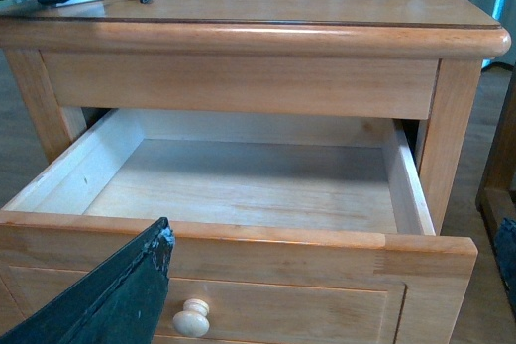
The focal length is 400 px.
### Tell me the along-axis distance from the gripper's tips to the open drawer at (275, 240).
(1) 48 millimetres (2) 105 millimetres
(2)

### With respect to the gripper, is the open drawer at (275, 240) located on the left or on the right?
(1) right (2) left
(2)

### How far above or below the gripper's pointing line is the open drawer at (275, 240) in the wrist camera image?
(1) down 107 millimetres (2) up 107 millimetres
(1)

